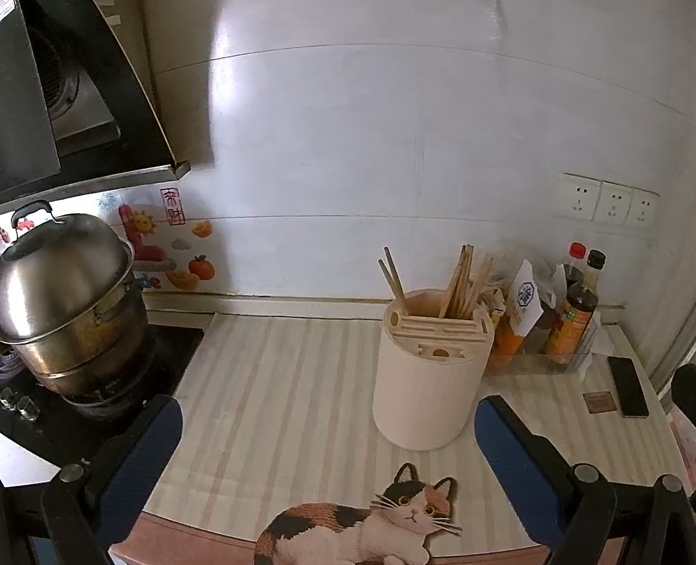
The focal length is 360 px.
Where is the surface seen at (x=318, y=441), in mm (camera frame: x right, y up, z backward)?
(-41, -239, -495)

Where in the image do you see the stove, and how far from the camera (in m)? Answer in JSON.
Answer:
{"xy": [51, 410], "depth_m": 0.483}

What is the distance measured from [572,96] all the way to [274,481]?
0.75 m

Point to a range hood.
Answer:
(4, 80)

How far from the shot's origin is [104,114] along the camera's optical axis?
0.41 metres

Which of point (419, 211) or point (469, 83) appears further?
point (419, 211)

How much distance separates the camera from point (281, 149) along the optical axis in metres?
0.54

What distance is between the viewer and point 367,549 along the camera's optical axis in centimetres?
35.9

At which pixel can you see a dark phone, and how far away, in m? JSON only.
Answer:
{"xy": [627, 379], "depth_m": 0.539}

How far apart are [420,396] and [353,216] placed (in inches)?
12.96

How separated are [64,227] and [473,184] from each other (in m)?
0.66

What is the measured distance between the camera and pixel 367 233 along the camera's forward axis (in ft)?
2.04

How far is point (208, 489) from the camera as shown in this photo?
0.42 metres

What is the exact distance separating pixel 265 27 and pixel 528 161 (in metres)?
0.46

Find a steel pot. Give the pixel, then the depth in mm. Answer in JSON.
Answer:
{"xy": [68, 300], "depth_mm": 382}

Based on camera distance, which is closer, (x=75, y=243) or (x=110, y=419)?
(x=75, y=243)

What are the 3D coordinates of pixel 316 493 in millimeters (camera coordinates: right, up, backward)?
(-40, -290, -425)

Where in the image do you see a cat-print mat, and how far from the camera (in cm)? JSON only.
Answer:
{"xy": [359, 532], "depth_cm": 37.9}

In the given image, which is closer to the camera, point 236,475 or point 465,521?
point 465,521

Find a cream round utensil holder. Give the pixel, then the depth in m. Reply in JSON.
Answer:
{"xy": [431, 376], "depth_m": 0.385}

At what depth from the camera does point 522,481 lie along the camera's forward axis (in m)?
0.08

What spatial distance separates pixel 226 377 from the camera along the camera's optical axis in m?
0.59

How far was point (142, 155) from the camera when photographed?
45.3 cm
